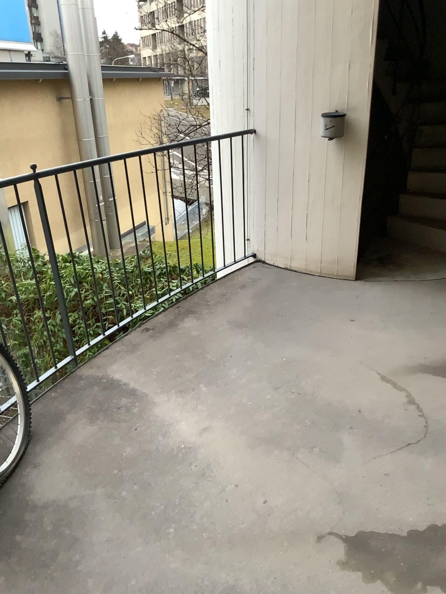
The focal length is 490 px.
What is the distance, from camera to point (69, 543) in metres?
1.60

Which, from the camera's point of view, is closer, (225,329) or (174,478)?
(174,478)

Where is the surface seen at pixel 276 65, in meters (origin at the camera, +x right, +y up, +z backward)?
(0.37, 1.54, -3.36)

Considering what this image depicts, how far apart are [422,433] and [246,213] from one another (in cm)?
249

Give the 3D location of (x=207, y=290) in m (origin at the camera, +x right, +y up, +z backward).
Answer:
(-0.11, 0.00, -3.53)

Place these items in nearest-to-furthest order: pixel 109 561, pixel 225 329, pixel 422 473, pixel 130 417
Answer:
pixel 109 561, pixel 422 473, pixel 130 417, pixel 225 329

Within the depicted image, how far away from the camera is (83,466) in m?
1.92

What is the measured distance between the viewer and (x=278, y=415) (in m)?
2.19

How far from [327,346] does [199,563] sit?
4.90 feet

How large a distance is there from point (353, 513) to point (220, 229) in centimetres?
290

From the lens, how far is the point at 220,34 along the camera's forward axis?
3744mm

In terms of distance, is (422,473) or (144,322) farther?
(144,322)

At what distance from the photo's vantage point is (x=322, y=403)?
226 centimetres

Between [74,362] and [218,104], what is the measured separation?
7.95 feet

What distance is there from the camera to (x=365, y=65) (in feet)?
10.3

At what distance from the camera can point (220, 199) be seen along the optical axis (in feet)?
13.7

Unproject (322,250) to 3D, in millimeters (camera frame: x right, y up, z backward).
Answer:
(743, 294, -3635)

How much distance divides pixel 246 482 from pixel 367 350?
1184 millimetres

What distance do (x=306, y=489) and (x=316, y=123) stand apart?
8.05 ft

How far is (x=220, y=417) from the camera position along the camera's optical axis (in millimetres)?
2180

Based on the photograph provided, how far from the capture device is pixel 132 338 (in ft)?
9.34

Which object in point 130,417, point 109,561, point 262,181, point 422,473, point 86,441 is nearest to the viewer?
point 109,561

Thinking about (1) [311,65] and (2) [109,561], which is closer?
(2) [109,561]
